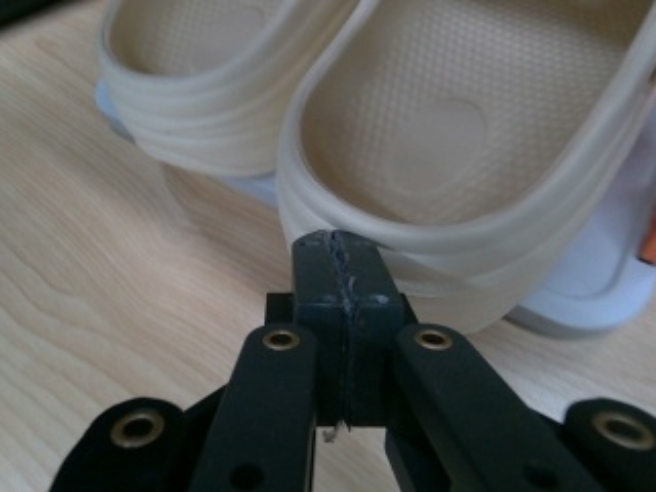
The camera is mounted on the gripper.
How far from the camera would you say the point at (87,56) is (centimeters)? Approx. 23.9 cm
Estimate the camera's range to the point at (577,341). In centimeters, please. Approx. 14.8 cm
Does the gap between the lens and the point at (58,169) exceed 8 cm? Yes
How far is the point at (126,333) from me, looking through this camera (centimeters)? Approx. 16.4 cm
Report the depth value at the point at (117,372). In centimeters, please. Approx. 15.8 cm
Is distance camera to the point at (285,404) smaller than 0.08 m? Yes
